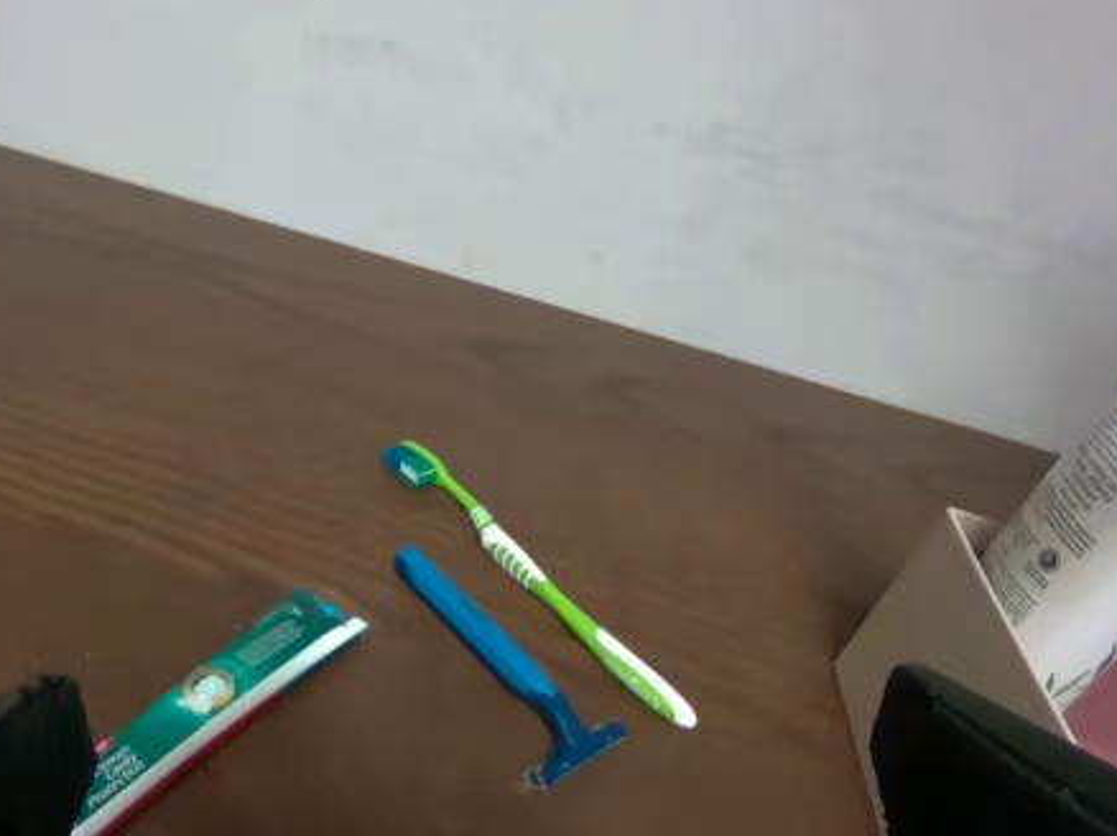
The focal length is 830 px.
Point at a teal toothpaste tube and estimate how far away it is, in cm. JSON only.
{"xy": [307, 630], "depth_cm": 29.6}
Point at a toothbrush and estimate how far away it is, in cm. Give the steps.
Pixel: (414, 465)
Edge pixels: (395, 446), (695, 723)
Size in pixels = √((695 − 395)² + (723 − 446)²) = 408 px
Real size ≈ 18.2 cm
Depth = focal length × real size ÷ size in pixels = 830 × 18.2 ÷ 408 = 37.0 cm
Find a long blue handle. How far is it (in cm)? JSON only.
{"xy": [437, 587], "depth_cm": 33.0}
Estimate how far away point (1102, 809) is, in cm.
6.3
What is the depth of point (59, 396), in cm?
39.2
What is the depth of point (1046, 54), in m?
0.487
